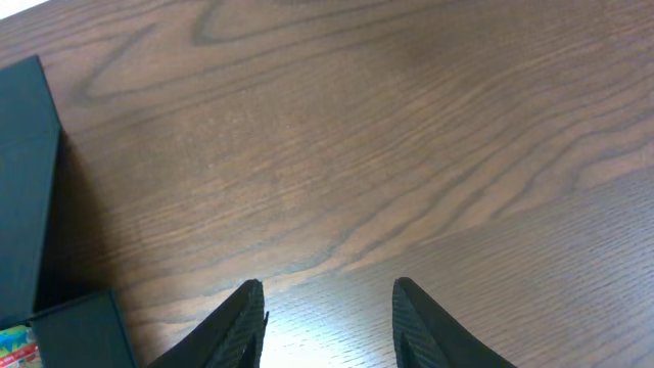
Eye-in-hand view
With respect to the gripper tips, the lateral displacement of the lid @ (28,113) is 29.5 cm to the left.
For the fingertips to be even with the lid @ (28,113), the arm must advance 25.0 cm.
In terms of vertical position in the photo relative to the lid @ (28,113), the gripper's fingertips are further down.
